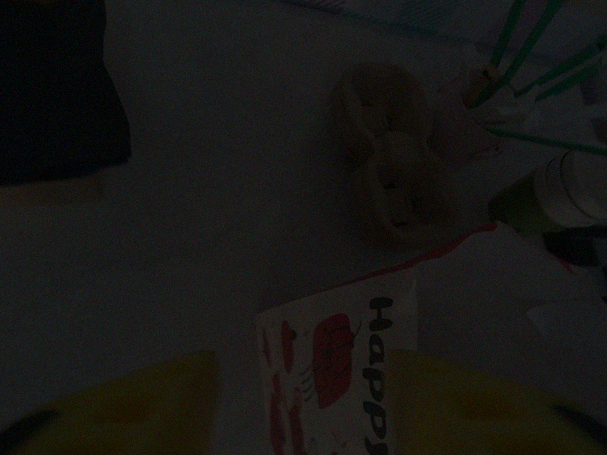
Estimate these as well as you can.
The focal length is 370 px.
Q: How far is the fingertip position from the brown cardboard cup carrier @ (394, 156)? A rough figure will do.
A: Around 34 cm, I'd say.
